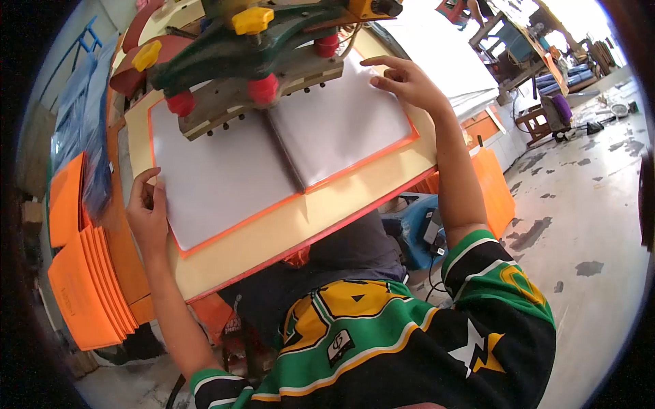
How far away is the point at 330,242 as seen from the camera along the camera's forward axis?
50.1 centimetres

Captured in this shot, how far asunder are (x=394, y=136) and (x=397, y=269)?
1.074 feet

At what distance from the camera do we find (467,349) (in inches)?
5.63

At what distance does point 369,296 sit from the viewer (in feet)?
1.07

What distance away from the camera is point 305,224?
1.058ft

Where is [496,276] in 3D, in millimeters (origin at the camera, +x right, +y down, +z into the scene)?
(213, 101, 202)

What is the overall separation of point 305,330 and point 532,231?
2.911ft

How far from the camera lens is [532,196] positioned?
78.7 cm

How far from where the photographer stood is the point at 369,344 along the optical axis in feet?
0.70

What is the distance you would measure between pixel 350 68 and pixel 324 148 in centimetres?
18.8

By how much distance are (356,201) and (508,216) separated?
0.85 meters

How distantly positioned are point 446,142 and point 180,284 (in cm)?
54.7

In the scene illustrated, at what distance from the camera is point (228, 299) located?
539mm

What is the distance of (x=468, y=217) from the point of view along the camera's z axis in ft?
1.10

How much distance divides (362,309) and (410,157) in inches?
11.15

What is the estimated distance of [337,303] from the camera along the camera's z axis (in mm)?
337

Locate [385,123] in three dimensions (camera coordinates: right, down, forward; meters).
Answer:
(0.091, -0.137, 0.354)

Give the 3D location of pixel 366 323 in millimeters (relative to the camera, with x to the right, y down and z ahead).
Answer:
(44, 174, 254)
